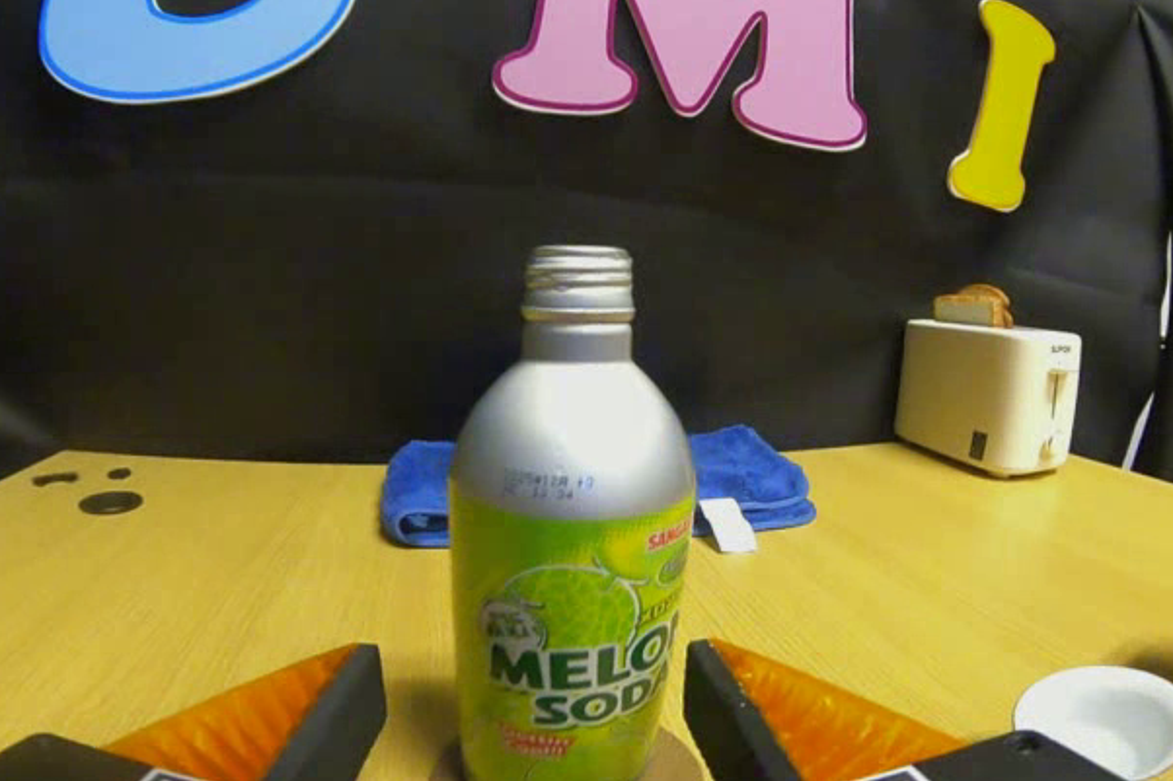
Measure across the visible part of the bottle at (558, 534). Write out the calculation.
Physical size: about 5.7 cm
Edge pixels: (453, 534), (688, 534)
Size in pixels = 688 - 453 = 235 px
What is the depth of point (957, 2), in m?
0.466
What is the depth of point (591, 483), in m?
0.134
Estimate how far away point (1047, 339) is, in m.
0.450
